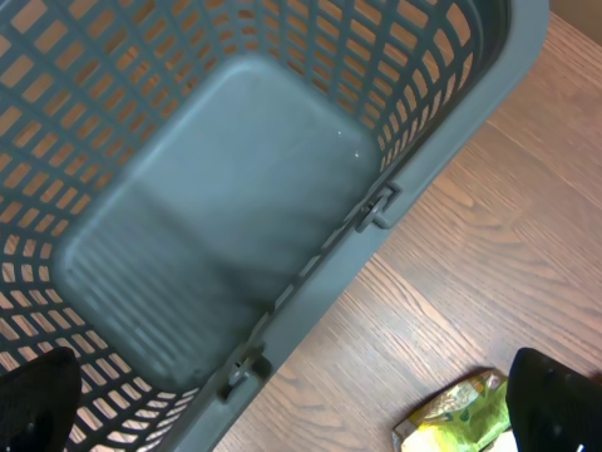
### Camera-to-pixel [423, 166] range?
19.8 cm

### Give an estimate of the distance between pixel [423, 166] and pixel [105, 231].
39.0 cm

### the depth at pixel [205, 50]?
44.2 cm

### Is pixel [136, 368] more remote from the camera than pixel [6, 78]?
Yes

### Is pixel [202, 26] more remote from the camera than pixel [304, 78]?
No

